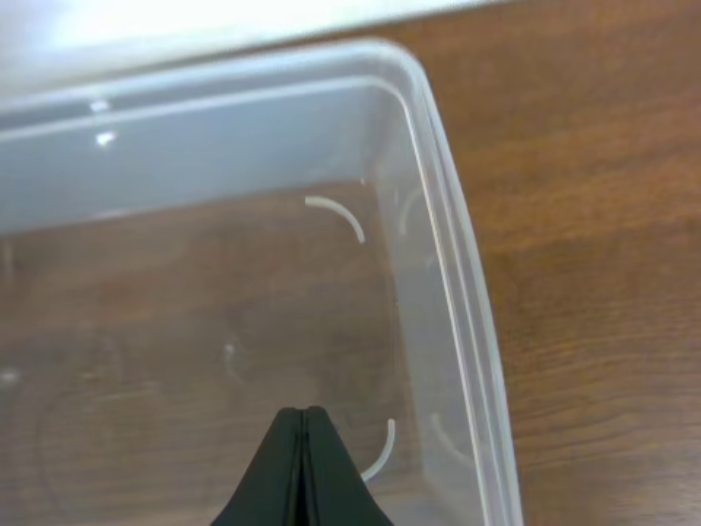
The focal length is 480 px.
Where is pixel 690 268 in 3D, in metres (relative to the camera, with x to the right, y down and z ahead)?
(0.172, 0.003, 0.256)

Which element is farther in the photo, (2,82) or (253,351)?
(2,82)

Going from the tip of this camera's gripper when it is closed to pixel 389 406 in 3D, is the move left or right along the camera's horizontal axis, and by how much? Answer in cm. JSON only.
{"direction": "right", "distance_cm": 2.9}

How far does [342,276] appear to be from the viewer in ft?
0.833

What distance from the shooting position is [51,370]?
9.52 inches

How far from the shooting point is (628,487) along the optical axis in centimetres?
23.3

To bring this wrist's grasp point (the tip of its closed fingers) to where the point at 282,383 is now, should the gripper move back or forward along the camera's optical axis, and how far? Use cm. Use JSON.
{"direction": "forward", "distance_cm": 14.7}

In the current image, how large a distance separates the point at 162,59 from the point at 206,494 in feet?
0.816

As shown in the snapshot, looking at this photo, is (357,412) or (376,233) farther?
(376,233)

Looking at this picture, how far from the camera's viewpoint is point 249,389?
0.241 m

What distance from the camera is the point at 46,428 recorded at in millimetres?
235

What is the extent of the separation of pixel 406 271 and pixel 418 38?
0.141 m

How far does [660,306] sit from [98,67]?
33.9 cm

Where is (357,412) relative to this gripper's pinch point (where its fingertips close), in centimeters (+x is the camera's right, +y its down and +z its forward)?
(1.3, 4.1, 14.4)

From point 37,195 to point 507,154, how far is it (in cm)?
27.0

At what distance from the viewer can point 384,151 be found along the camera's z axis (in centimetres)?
25.9

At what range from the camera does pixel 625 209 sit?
0.263m

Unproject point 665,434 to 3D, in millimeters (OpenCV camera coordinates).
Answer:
(149, 82, 238)

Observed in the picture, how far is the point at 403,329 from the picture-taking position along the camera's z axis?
248 millimetres

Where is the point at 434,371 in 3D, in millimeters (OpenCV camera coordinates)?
(41, 54, 242)

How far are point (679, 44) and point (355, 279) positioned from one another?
22.8 cm

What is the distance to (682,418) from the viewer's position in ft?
0.787

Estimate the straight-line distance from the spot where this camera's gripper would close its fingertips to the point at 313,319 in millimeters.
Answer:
154

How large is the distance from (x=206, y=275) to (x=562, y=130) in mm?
212
